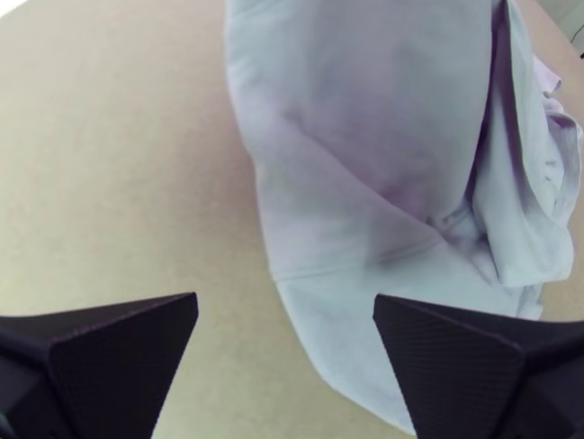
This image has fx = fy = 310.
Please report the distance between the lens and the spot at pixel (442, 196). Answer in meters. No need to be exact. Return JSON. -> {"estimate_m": 0.17}
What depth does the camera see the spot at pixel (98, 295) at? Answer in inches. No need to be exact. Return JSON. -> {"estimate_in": 6}
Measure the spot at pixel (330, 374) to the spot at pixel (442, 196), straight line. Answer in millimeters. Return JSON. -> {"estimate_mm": 123}
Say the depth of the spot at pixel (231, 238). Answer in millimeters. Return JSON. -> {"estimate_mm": 167}
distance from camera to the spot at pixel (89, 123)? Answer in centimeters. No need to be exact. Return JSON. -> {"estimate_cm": 17}
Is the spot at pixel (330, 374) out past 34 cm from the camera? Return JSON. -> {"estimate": false}
